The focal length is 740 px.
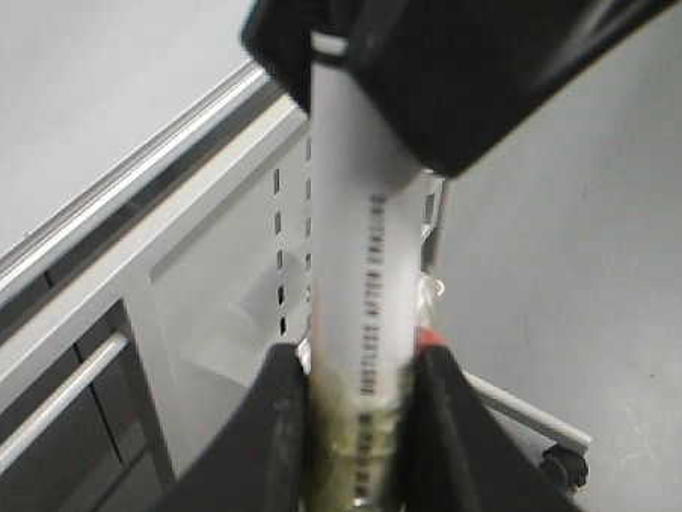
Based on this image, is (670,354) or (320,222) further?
(670,354)

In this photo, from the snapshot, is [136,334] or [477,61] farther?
[136,334]

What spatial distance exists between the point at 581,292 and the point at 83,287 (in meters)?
1.196

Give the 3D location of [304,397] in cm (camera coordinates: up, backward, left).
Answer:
(-1.8, -9.8, 0.5)

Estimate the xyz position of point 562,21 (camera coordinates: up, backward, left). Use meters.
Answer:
(0.024, -0.075, -0.023)

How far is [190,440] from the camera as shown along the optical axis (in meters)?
0.530

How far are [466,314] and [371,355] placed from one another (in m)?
1.297

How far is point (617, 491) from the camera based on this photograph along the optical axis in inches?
45.46

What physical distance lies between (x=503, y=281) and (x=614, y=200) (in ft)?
1.155

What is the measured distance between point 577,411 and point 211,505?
1255 millimetres

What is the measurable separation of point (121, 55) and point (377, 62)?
0.258m

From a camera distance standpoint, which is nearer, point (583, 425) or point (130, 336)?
point (130, 336)

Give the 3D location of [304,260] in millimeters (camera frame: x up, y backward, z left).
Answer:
(-3, -608, 30)

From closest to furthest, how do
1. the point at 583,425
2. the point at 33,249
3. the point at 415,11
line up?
the point at 415,11 → the point at 33,249 → the point at 583,425

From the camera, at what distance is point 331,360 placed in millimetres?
91

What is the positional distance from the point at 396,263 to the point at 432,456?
0.023 metres

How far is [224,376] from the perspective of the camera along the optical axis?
1.784 ft

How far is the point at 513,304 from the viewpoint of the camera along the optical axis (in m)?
1.381

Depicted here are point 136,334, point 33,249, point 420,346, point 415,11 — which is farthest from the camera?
point 136,334

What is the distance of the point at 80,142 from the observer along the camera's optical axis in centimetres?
30.6

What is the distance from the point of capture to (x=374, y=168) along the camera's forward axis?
3.18 inches

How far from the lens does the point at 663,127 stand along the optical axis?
5.680 ft

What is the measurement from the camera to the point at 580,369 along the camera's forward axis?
4.248ft
